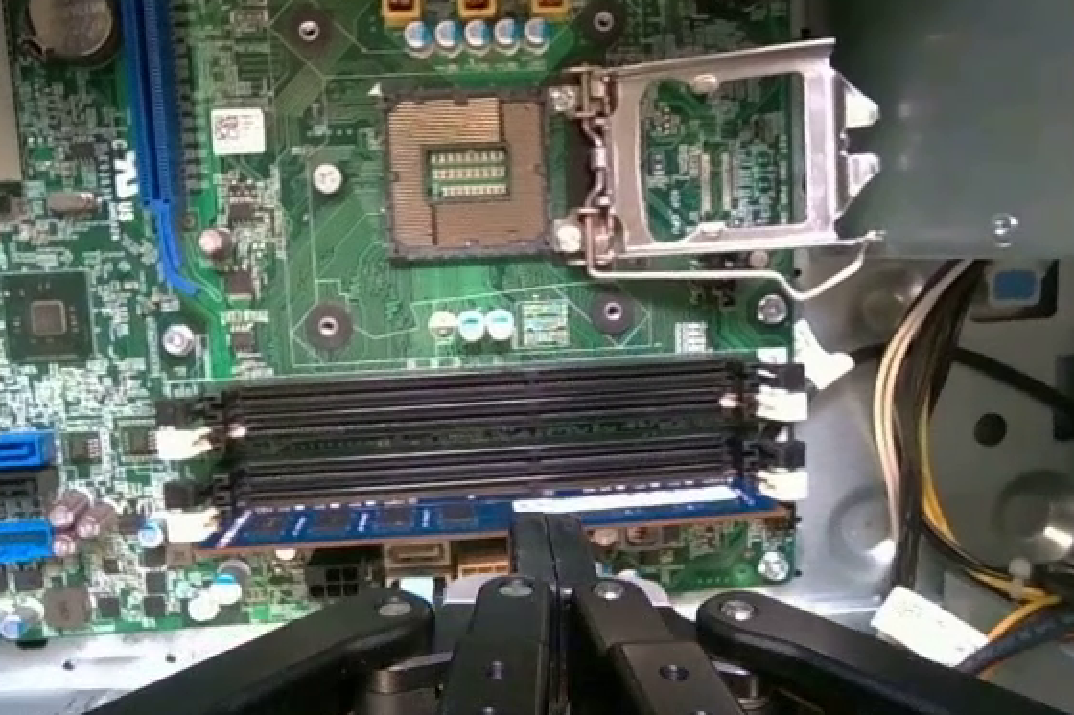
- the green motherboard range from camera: 7.7 inches
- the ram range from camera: 7.3 inches
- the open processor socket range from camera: 7.7 inches
